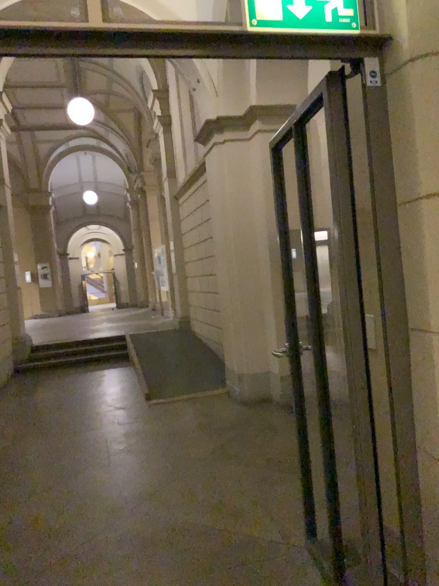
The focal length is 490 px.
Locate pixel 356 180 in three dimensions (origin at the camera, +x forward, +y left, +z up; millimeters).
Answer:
(1688, -477, 365)

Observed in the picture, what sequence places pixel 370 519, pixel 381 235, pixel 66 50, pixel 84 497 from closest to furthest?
pixel 66 50
pixel 381 235
pixel 370 519
pixel 84 497

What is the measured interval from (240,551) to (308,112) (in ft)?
7.05

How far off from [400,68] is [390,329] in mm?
815

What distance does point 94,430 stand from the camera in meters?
4.77

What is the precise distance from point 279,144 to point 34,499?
9.41 ft

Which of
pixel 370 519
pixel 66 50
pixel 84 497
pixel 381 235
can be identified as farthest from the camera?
pixel 84 497

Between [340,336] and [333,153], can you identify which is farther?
[340,336]

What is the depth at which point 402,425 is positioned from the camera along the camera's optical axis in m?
1.61

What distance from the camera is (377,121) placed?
1574mm

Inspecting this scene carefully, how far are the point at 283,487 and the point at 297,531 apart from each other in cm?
57

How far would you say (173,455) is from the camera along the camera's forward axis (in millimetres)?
3930

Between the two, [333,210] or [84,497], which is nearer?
[333,210]

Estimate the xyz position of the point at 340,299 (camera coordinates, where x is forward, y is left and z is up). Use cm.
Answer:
(177, -44, -5)

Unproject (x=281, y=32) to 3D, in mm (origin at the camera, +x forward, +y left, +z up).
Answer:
(1446, -186, 753)

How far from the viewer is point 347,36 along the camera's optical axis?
1506 millimetres

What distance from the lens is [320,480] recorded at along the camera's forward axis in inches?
87.6

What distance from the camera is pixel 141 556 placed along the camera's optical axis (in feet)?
8.41

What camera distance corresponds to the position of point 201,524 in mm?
2818

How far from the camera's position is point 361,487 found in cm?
176

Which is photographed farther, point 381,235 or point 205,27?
point 381,235

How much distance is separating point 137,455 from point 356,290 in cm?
291

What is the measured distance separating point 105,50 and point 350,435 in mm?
1581
